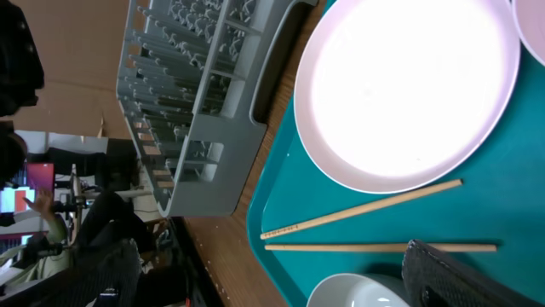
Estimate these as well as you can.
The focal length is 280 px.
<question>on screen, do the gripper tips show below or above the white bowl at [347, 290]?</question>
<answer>Above.</answer>
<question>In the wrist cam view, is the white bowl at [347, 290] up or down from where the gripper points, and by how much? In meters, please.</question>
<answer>0.130 down</answer>
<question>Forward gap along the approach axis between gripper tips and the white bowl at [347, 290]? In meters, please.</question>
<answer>0.090</answer>
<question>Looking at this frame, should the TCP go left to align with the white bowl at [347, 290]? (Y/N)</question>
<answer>N.</answer>
